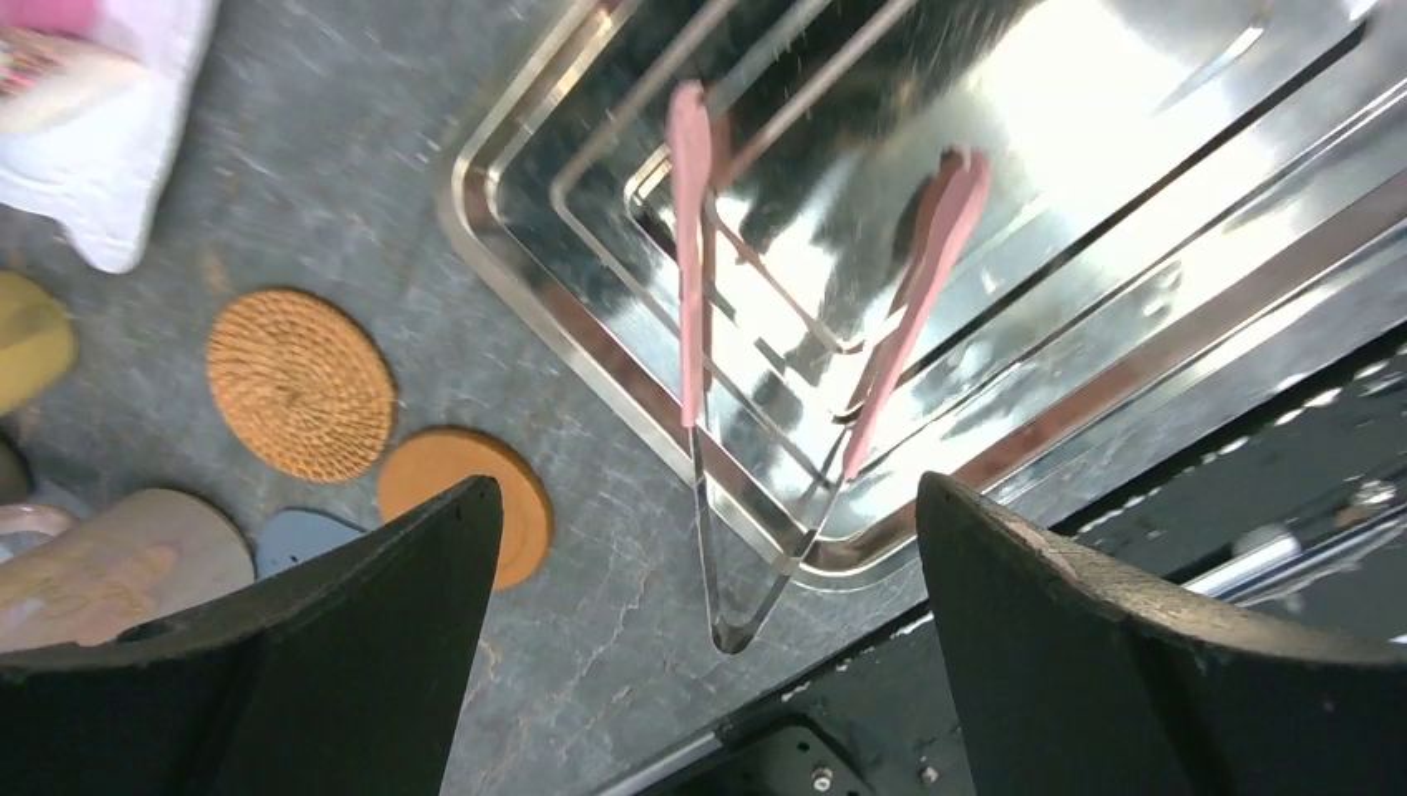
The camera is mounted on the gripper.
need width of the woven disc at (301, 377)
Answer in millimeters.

Approx. 97 millimeters.

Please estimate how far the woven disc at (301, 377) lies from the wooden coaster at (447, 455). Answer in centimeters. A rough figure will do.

Approx. 8 centimeters.

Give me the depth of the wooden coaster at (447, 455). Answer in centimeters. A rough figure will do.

Approx. 34 centimeters.

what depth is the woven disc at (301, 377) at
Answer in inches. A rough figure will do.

Approx. 13 inches.

